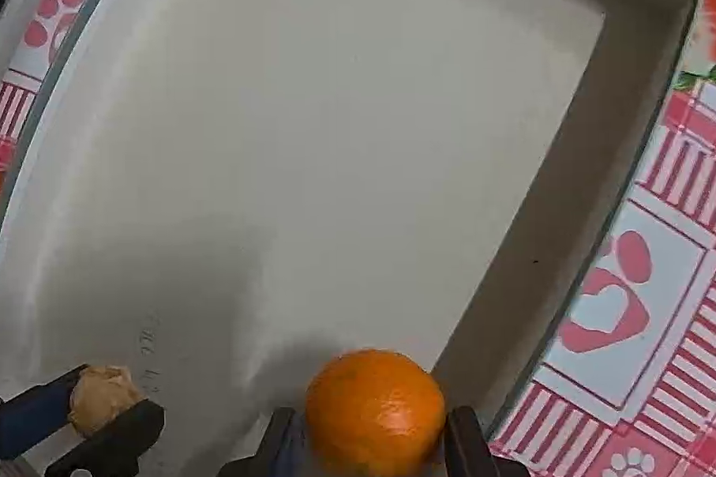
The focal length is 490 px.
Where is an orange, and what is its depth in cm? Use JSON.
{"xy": [375, 409], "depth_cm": 10.9}
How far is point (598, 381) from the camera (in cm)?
14.6
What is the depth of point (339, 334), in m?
0.163
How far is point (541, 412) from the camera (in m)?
0.151
